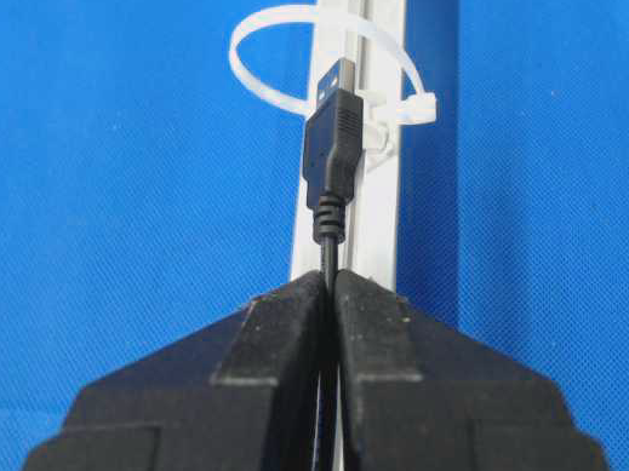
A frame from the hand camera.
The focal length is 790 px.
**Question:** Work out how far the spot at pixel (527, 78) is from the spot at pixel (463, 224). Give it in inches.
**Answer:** 2.5 inches

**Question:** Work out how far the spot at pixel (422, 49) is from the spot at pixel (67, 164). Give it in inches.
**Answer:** 5.1 inches

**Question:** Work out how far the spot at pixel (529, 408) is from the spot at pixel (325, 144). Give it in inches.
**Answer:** 3.2 inches

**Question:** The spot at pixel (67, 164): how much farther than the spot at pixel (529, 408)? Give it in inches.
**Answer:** 7.1 inches

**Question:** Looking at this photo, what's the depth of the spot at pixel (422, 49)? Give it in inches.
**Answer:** 11.1 inches

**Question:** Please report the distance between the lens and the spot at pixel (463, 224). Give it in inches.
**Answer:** 9.9 inches

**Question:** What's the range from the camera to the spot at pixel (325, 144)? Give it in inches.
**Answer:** 6.0 inches

